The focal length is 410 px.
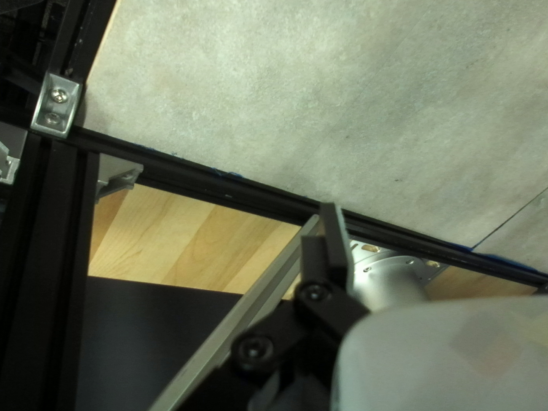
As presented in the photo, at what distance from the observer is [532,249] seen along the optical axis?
1.867 feet

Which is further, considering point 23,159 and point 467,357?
point 23,159

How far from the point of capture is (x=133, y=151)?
0.912 ft

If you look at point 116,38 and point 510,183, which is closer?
point 116,38

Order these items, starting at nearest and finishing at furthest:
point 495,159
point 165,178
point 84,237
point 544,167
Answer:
1. point 84,237
2. point 165,178
3. point 495,159
4. point 544,167

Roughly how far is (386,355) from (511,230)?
52.8cm

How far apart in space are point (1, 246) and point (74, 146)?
91 mm

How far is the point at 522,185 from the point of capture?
0.45m

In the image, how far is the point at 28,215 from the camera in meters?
0.20

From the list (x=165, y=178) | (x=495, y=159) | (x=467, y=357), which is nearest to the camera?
(x=467, y=357)

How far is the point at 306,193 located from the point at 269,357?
27.9cm

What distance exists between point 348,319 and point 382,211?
0.34m

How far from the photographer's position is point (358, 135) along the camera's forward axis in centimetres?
33.3

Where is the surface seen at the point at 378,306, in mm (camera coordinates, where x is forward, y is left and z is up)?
(450, -117, -113)

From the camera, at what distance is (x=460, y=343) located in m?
0.07

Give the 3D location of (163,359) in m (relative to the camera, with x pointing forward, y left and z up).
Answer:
(0.504, 0.136, -0.191)

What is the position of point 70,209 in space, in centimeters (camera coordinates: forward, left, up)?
(22.1, 10.9, -0.2)

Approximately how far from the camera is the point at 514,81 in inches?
13.06

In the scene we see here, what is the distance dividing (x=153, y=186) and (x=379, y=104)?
7.17 inches

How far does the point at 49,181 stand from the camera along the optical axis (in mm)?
225

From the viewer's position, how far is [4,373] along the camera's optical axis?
0.482ft

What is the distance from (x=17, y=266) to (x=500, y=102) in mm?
369

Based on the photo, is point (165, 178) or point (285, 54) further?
point (165, 178)
